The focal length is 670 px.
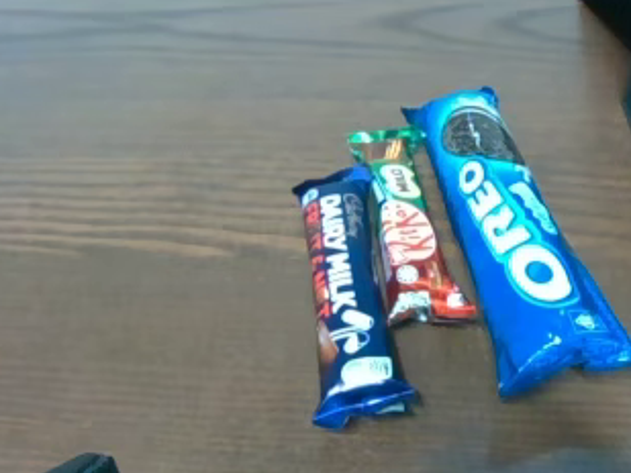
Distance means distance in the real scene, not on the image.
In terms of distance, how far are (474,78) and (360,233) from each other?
18.7 centimetres

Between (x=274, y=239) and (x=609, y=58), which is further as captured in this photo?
(x=609, y=58)

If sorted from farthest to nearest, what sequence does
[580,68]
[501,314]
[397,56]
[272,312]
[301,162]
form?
[397,56] > [580,68] > [301,162] > [272,312] > [501,314]

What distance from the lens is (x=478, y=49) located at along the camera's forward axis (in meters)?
0.465

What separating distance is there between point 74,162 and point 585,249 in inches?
11.44

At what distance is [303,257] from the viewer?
330mm

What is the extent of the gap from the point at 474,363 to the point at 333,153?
16.5 cm

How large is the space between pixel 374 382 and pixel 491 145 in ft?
0.427

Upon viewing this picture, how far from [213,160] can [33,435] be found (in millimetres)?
180

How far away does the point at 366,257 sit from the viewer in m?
0.297

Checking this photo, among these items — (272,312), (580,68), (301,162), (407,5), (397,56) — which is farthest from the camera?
(407,5)

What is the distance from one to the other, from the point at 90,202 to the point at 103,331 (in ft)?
0.315

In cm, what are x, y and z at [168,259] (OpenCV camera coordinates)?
(-7.0, 1.2, 34.0)

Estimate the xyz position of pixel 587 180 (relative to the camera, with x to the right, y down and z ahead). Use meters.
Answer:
(0.149, -0.031, 0.347)

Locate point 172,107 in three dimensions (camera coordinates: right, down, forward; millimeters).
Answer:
(-89, -83, 447)

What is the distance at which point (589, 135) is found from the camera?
1.236 feet

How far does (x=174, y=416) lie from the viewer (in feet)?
0.893

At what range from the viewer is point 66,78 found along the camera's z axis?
487 mm

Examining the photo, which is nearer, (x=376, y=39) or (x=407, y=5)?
(x=376, y=39)

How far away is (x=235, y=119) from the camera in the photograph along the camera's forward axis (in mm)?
427

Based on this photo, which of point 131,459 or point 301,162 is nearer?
point 131,459

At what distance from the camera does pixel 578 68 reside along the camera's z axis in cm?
43.4

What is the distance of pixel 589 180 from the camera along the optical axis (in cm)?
34.7
